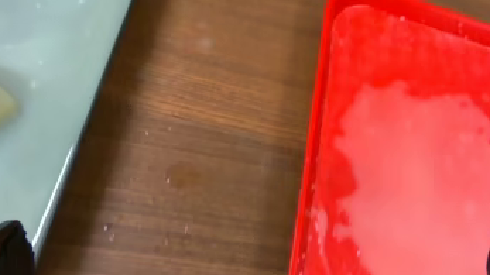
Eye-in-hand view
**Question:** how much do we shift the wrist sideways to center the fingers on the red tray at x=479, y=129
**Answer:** For the red tray at x=479, y=129: 17.7 centimetres right.

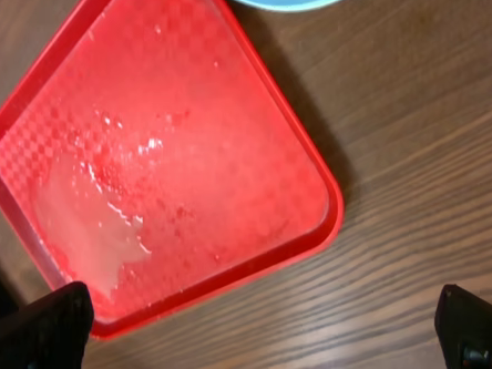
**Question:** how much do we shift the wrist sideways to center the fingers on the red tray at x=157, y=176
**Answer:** For the red tray at x=157, y=176: 10.7 centimetres left.

